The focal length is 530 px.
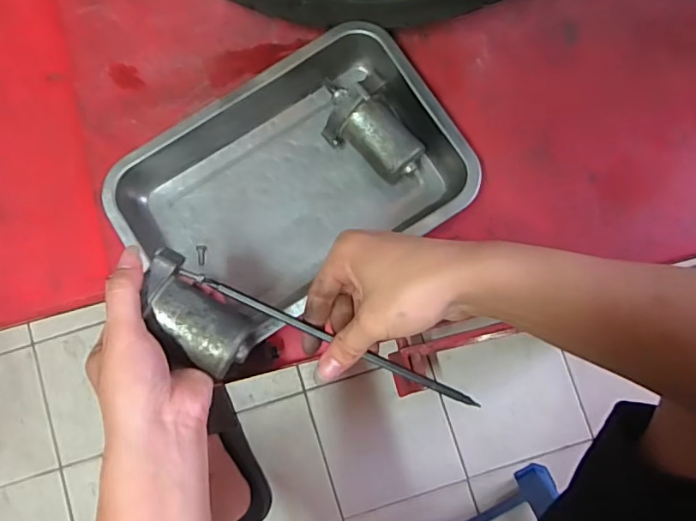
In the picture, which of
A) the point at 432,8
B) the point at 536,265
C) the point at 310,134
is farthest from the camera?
the point at 310,134

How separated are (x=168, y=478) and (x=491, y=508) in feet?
1.99

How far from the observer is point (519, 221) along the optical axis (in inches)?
20.19

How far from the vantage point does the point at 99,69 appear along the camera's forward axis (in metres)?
0.55

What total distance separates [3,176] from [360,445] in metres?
0.58

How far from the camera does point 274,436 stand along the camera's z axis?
2.679ft

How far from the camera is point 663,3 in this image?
52.6 centimetres

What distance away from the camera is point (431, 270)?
12.29 inches

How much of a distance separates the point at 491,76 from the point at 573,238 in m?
0.18

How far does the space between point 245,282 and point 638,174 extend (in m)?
0.39

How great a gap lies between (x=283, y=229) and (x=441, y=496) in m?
0.52

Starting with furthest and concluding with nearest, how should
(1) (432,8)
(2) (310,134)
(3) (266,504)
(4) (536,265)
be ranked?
(3) (266,504) → (2) (310,134) → (1) (432,8) → (4) (536,265)

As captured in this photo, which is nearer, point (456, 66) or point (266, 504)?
point (456, 66)

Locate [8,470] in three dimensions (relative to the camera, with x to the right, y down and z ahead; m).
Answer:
(-0.533, 0.330, 0.829)

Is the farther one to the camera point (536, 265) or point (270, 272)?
point (270, 272)

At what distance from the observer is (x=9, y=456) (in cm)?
83.2

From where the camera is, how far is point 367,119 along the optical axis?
47.8 cm

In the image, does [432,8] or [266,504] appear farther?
[266,504]

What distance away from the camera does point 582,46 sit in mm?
533

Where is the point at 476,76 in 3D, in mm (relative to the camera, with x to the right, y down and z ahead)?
(130, -187, 538)

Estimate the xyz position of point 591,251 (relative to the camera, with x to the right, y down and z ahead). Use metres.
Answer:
(0.229, -0.008, 0.499)

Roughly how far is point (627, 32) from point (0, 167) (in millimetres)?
655

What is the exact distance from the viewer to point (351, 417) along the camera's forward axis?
0.80 meters
